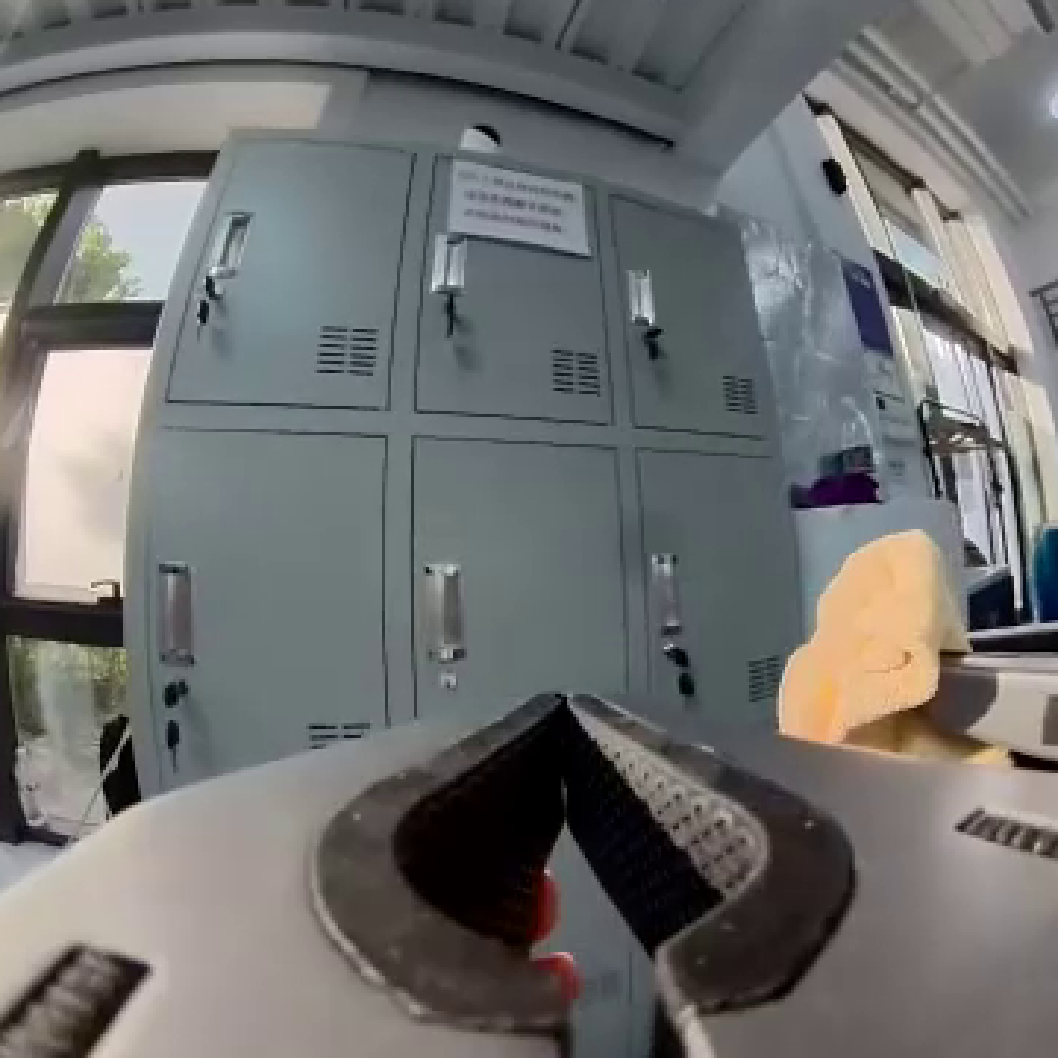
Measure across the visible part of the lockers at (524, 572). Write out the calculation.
Physical span ≈ 24.6 cm
Edge pixels: (420, 576), (622, 570)
Span in the image = √((622 − 420)² + (576 − 570)²) = 202 px
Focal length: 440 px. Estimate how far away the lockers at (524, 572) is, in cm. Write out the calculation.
Distance from the camera = focal length × physical span / span in the image = 440 × 24.6 / 202 = 53.6 cm
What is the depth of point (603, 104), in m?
1.284
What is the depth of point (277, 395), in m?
0.450
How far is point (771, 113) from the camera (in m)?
1.237
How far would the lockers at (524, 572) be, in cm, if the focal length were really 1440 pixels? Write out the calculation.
Distance from the camera = focal length × physical span / span in the image = 1440 × 24.6 / 202 = 175.4 cm
